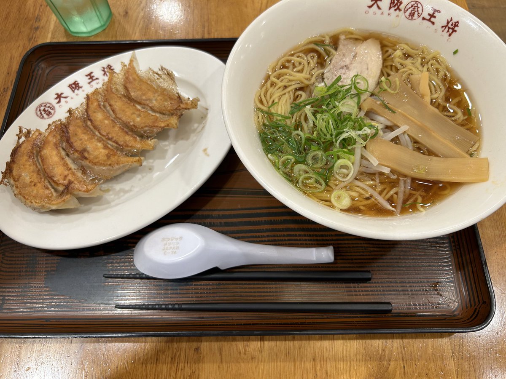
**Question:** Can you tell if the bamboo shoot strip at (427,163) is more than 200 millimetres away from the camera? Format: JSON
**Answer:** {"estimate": true}

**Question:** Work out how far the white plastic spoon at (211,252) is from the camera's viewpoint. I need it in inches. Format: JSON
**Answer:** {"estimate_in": 12}

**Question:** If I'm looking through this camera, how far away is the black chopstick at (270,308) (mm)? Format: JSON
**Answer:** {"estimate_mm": 299}

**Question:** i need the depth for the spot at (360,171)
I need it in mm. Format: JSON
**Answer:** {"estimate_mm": 315}

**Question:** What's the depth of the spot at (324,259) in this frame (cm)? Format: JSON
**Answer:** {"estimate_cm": 31}

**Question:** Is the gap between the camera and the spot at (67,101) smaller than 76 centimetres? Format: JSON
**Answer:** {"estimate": true}

